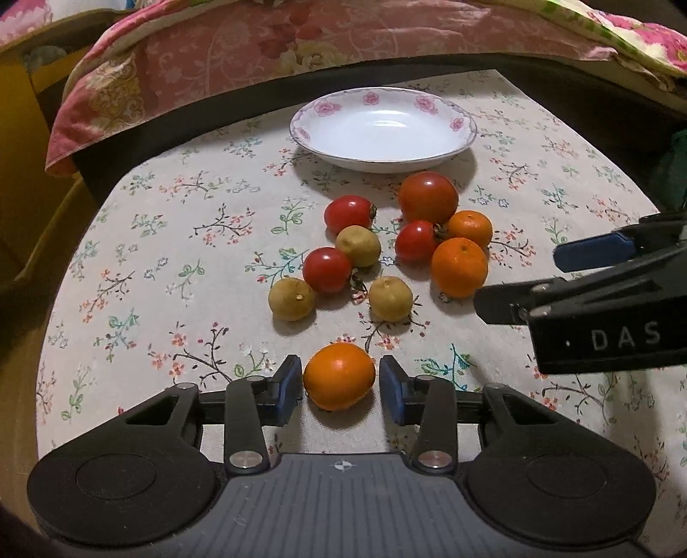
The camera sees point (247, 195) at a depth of 0.268 m.
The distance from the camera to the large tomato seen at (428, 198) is 0.205 m.
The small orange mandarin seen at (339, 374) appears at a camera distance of 0.140 m.
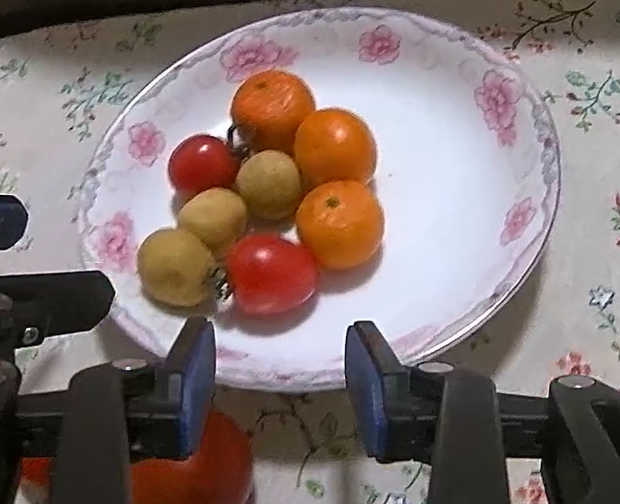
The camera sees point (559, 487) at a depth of 0.080 m.
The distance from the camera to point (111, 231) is 0.242 m.
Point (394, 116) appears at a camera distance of 0.273 m.
